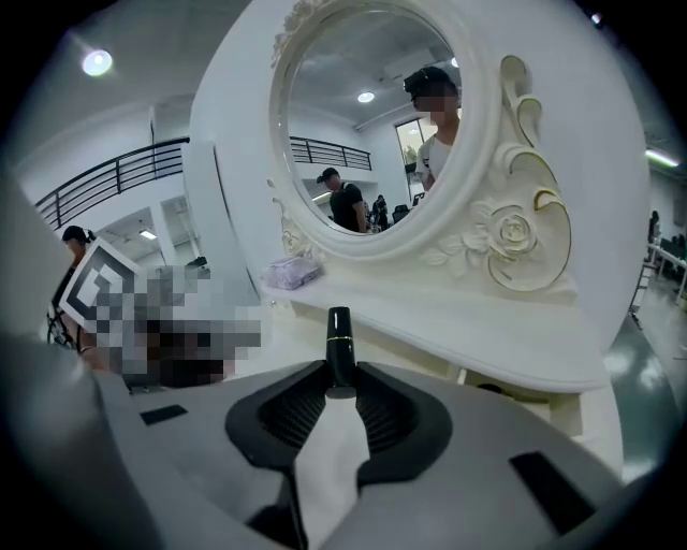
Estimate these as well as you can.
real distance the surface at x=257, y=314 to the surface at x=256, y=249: 492 millimetres
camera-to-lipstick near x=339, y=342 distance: 115 millimetres
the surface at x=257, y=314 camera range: 516 millimetres
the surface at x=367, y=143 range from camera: 3708 millimetres
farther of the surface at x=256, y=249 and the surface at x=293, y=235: the surface at x=256, y=249
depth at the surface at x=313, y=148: 3651 millimetres
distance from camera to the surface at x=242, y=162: 582 millimetres
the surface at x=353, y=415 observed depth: 177 millimetres
